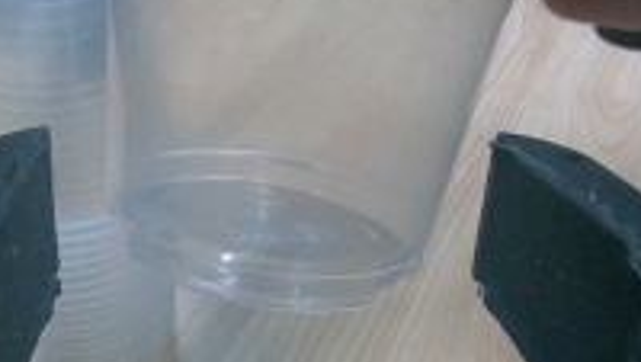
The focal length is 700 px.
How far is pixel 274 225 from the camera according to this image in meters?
0.11

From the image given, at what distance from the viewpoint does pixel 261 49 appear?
0.319ft

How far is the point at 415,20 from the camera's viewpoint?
9.6 centimetres

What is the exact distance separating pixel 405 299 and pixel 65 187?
16.6cm

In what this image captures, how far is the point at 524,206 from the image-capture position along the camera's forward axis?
9.8 cm

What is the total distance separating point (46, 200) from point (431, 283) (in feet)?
0.78

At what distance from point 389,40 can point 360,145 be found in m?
0.02

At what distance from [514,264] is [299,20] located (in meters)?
0.04

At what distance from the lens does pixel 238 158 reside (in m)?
0.10

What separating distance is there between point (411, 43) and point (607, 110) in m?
0.36

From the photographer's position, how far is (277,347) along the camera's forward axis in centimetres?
27.5

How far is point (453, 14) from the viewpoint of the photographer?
9.7cm

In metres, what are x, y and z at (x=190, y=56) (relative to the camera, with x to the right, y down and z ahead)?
(-0.019, -0.018, 0.100)

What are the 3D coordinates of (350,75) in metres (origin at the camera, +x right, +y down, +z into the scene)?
(0.004, -0.015, 0.099)

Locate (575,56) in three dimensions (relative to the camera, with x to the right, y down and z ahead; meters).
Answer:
(0.159, -0.080, 0.472)

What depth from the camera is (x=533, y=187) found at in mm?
95

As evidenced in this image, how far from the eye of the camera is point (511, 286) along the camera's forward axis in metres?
0.10

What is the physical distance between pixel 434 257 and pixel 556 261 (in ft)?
0.76
